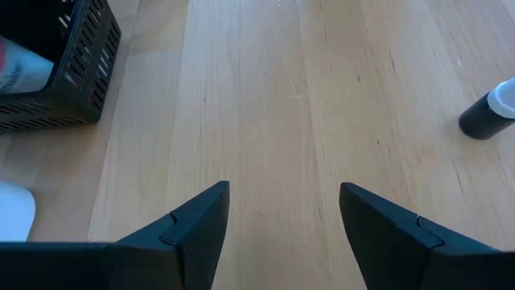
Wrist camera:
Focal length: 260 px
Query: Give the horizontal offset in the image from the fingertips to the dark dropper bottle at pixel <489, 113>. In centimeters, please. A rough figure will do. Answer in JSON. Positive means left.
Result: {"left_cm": -11}
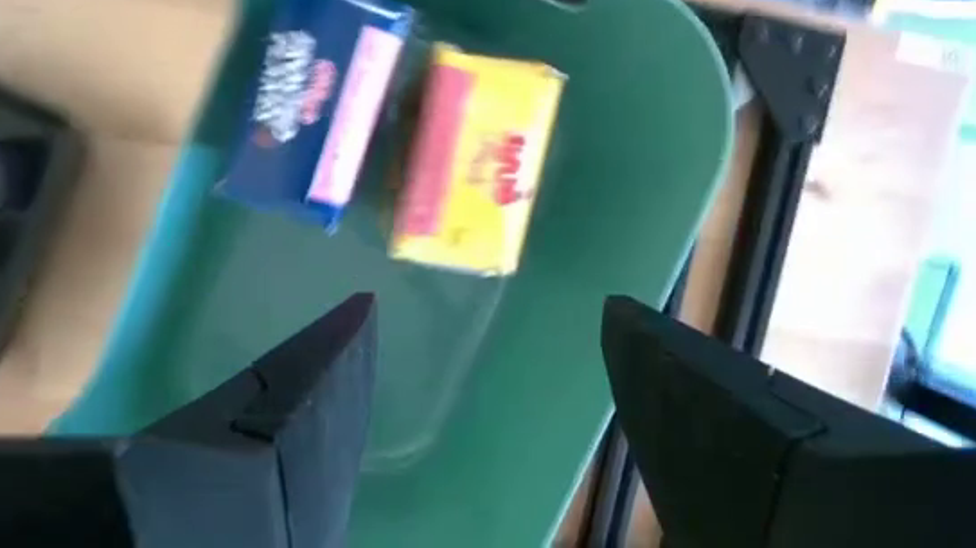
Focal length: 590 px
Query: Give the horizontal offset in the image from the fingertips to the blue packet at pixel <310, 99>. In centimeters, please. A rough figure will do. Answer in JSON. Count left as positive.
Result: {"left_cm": 5}
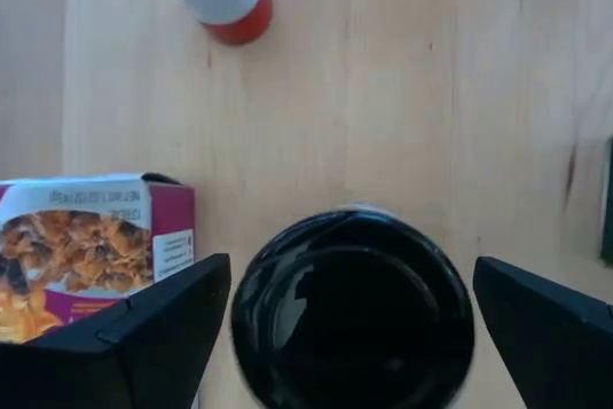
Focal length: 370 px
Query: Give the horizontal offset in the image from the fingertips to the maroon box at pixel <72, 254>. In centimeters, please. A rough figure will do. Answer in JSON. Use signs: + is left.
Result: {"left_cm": 10}
